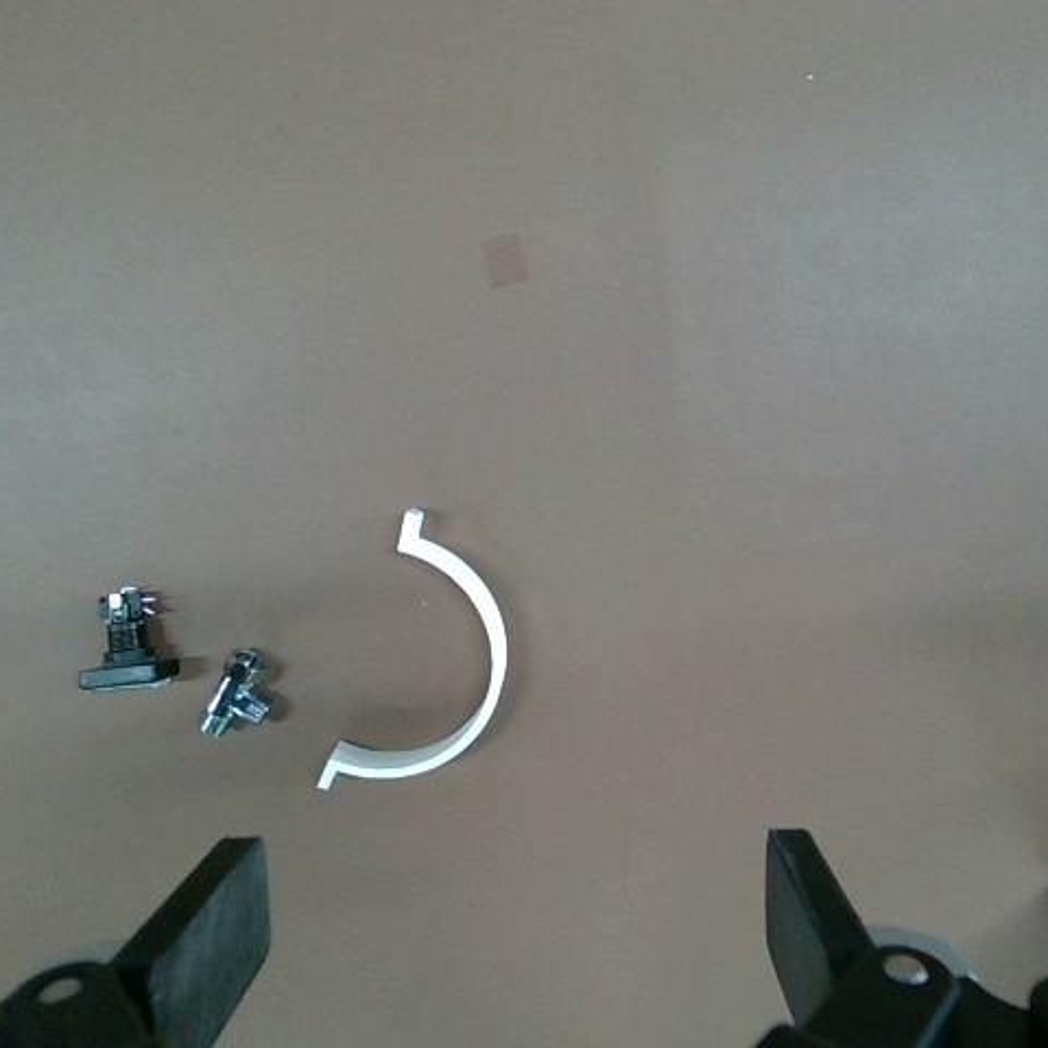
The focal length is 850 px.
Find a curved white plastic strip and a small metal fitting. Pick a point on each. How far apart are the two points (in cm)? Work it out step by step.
Curved white plastic strip: pixel (361, 763), depth ≈ 55.5 cm
Small metal fitting: pixel (234, 699), depth ≈ 55.0 cm
Gap in the image plane ≈ 9.2 cm
Depth gap = 55.5 - 55.0 = 0.5 cm
Straight-line distance = √(gap in the image plane² + depth gap²) = √(9.2² + 0.5²) = 9.2 cm
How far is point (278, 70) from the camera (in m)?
0.51
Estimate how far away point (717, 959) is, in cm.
59.2
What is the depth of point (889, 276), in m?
0.52
